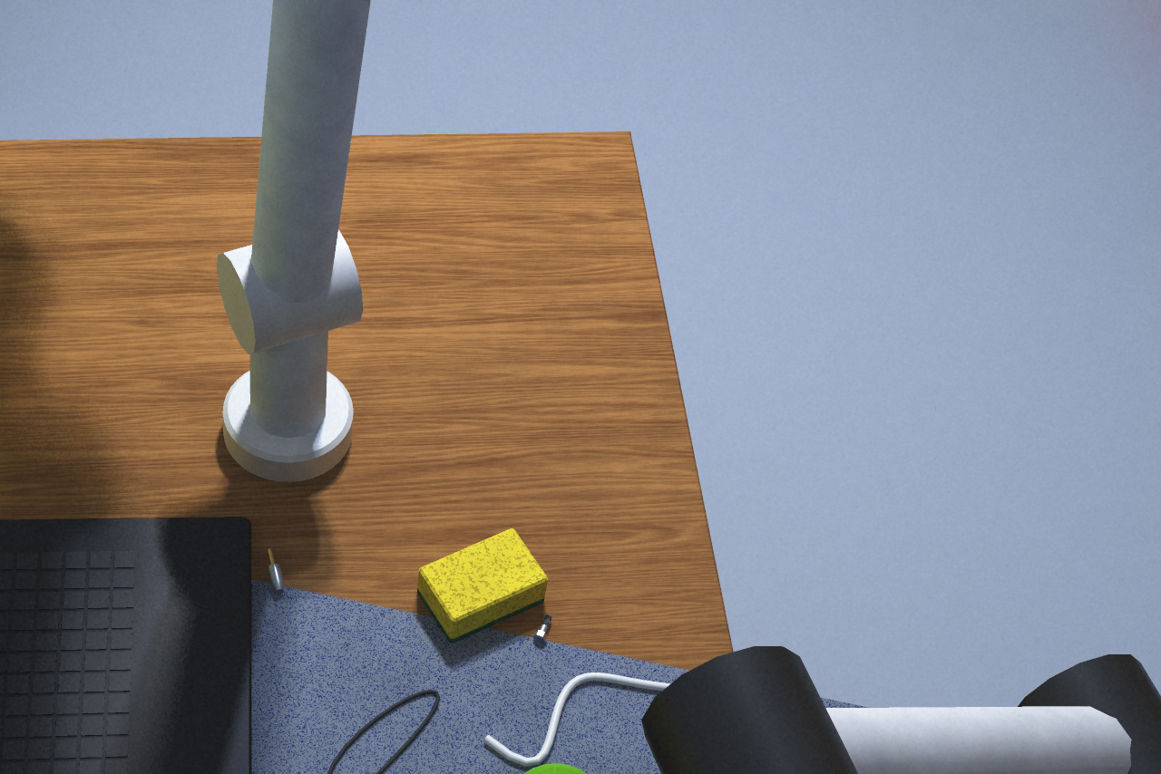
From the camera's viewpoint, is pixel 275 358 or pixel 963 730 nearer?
pixel 963 730

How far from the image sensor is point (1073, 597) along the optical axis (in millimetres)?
2634

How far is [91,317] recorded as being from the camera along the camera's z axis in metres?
1.959

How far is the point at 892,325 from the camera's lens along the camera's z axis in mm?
2873

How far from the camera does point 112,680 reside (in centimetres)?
172.0

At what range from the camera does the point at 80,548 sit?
1.793m

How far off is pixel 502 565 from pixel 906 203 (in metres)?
1.372

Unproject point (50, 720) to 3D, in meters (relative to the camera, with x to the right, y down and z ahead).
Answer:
(-0.401, 0.253, 1.693)

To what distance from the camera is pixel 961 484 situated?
8.932 ft

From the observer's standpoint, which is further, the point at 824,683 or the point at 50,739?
the point at 824,683

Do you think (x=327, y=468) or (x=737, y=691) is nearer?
(x=737, y=691)

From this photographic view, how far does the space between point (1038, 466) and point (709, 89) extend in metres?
0.734

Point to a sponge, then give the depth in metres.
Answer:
[482,585], 1.785 metres

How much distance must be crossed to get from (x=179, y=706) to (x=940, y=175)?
1.650 meters

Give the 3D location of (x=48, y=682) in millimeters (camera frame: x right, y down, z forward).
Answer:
(-408, 226, 1713)

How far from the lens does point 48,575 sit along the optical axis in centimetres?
177.3

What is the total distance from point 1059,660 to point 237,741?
1197 millimetres

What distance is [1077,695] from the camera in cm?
144.1
